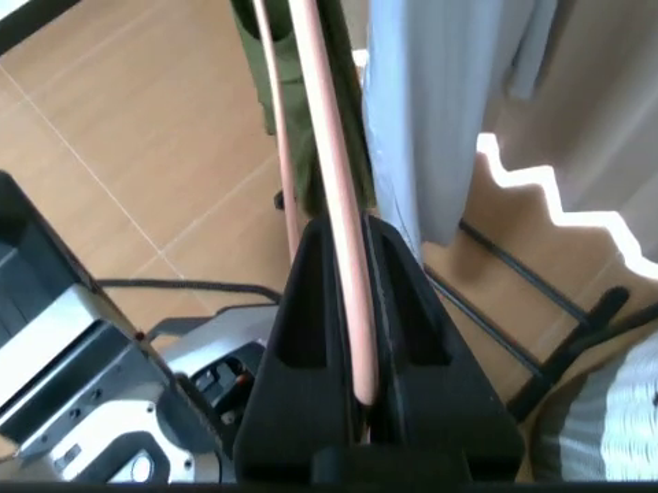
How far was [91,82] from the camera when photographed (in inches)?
58.31

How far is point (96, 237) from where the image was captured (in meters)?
1.265

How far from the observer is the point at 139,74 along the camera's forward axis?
4.804 feet

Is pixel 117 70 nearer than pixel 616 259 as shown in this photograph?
No

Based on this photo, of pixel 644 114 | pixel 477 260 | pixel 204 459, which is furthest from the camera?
pixel 477 260

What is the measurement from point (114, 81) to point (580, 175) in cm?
141.6

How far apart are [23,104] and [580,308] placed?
1.793 meters

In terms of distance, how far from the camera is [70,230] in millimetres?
1284

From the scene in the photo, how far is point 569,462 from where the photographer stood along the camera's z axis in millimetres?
705

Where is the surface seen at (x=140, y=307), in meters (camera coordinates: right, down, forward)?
(-0.505, 0.163, 1.175)

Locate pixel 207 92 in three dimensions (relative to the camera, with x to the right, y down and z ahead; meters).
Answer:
(-0.386, -0.489, 1.400)

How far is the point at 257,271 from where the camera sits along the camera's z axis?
1172 mm

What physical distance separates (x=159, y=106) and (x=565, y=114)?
1149 millimetres

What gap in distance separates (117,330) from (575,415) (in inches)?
27.82

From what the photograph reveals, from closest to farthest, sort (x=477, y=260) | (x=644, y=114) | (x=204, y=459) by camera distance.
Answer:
(x=204, y=459), (x=644, y=114), (x=477, y=260)

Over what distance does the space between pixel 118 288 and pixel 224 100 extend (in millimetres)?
647

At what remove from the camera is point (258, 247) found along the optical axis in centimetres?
119.8

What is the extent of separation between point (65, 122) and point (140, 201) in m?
0.445

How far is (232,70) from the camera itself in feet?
4.641

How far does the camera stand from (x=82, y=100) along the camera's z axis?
1.459 metres

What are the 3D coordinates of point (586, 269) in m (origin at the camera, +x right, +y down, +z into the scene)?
(0.597, 0.053, 1.051)

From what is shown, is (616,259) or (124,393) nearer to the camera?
(124,393)

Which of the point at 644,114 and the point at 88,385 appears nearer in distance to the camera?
the point at 88,385
